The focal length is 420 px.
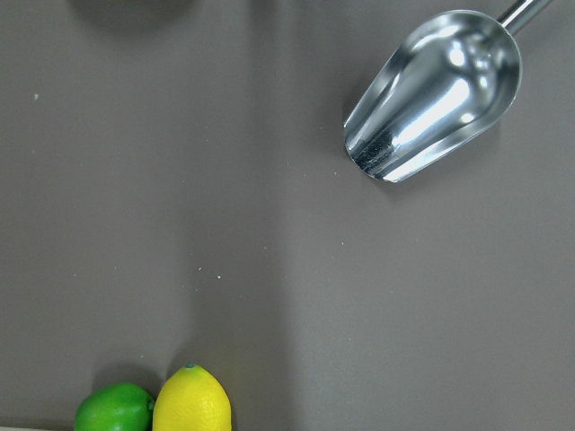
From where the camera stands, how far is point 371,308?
0.370 meters

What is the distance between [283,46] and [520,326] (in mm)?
322

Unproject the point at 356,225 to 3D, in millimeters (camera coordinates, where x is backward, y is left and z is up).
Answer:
(-370, -60, -10)

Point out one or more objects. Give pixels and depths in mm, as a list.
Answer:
- metal scoop [432,94]: 338 mm

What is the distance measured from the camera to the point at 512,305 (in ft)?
1.176

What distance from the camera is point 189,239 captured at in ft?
1.265

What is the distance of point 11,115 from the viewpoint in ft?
1.312

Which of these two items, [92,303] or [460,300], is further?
[92,303]

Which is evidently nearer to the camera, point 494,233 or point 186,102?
point 494,233

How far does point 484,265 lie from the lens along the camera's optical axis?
1.181ft

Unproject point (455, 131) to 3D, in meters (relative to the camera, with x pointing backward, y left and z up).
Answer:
(-0.336, -0.135, 0.067)

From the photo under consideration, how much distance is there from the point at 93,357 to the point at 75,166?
184 mm

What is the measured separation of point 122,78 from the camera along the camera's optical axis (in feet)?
1.273

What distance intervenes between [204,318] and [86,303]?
0.116 metres

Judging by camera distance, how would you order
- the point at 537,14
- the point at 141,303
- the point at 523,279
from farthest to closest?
the point at 141,303 > the point at 523,279 > the point at 537,14

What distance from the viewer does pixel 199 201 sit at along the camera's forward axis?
1.258 feet

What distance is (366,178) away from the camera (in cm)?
36.8

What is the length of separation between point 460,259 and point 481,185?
67 mm
